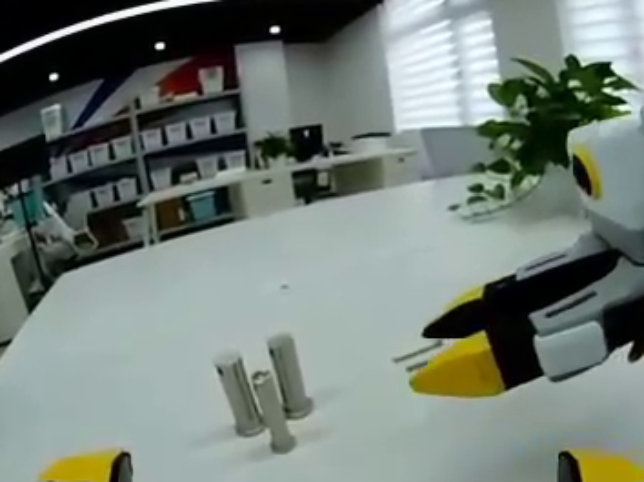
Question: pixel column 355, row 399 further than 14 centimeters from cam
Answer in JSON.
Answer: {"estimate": true}

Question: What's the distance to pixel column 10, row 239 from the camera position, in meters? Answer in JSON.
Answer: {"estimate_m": 2.753}

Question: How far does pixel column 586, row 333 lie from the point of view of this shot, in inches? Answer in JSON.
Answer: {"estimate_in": 5.2}

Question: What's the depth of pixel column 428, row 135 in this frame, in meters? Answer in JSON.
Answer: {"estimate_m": 1.417}

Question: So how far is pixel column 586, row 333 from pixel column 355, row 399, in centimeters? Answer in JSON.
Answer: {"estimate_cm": 19.3}

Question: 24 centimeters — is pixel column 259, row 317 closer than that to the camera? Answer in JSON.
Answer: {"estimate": false}

